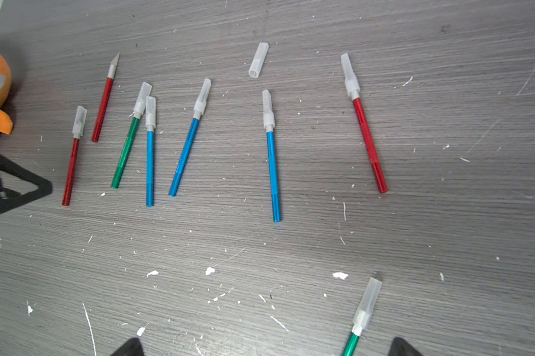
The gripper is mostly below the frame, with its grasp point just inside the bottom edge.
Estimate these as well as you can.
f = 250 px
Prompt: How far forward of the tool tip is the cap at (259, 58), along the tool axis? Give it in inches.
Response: Looks like 11.1 inches.

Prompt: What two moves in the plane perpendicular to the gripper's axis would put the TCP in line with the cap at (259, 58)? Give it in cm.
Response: Shift 1.7 centimeters to the left and 10.3 centimeters up.

